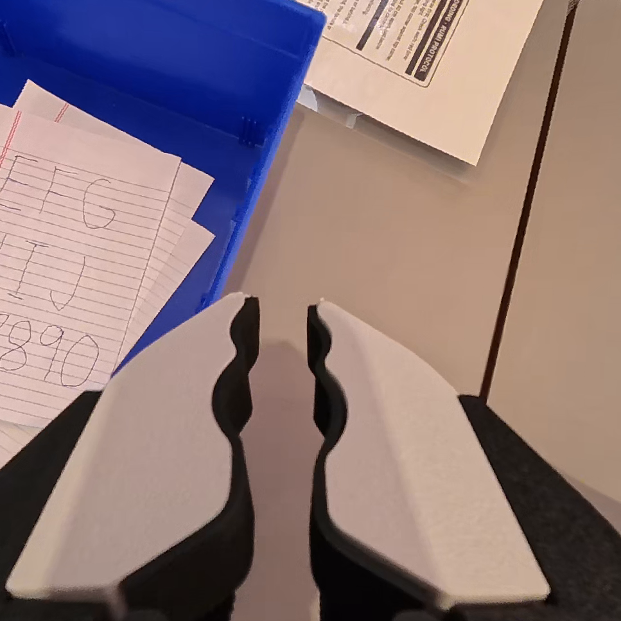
The point at column 404, row 208 is how far from the camera? Tell me briefly.
Roughly 35.1cm.

Now find how far the point at column 91, row 403 is from the point at column 529, row 158. Tell me briefly.
Around 36.9cm, point to point.

What's the distance from my viewpoint to the point at column 286, row 525? Tell me briefly.
28.3cm from the camera.

Work out whether the point at column 91, row 403 or the point at column 602, row 500 is the more distant one. Tell me briefly.
The point at column 602, row 500.

Which is more close to camera, the point at column 96, row 511 or the point at column 529, row 158? Tell me briefly.
That's the point at column 96, row 511.

From where this photo was taken, how far away is the point at column 489, row 29? Tell me briefly.
I'd say 40.1cm.

